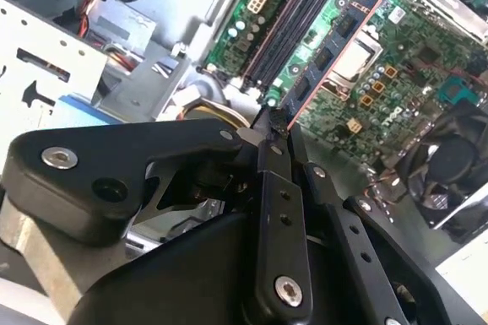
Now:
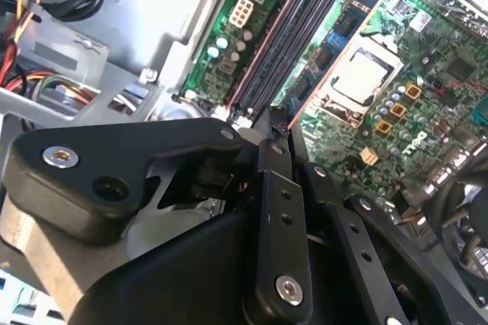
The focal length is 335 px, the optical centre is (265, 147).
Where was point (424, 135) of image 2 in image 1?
[399, 110]
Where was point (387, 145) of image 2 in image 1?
[370, 117]
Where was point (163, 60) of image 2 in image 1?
[191, 37]
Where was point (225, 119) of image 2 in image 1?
[237, 91]
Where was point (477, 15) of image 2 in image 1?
[432, 9]
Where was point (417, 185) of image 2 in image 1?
[393, 152]
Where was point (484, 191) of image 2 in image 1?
[440, 148]
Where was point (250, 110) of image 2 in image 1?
[259, 81]
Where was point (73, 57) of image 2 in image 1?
[126, 30]
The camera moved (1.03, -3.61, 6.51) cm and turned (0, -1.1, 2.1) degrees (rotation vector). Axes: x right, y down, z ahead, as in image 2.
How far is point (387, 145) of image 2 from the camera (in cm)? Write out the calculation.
In image 1: (370, 117)
Lens distortion: small
Without the rotation = (370, 117) rotated by (0, 1.1, -2.1) degrees = (376, 113)
Parallax in y = 113 − 145 = -32 px
Pixels from centre = 113 − 147 = -34 px
Depth = (focal length × move down − pixels from centre × move ahead) ÷ parallax = (335 × (-3.61) − (-34) × 6.51) ÷ (-32) = (-1209.35 − (-221.34)) ÷ (-32) = -988.01 ÷ (-32) = 30.9 cm
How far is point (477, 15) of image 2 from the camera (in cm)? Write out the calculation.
In image 1: (432, 9)
Lens distortion: small
Without the rotation = (432, 9) rotated by (0, 1.1, -2.1) degrees = (435, 1)
Parallax in x = 435 − 477 = -42 px
Pixels from centre = 435 − 265 = 170 px
Depth = (focal length × move right − pixels from centre × move ahead) ÷ parallax = (335 × 1.03 − 170 × 6.51) ÷ (-42) = (345.05 − 1106.7) ÷ (-42) = -761.65 ÷ (-42) = 18.1 cm
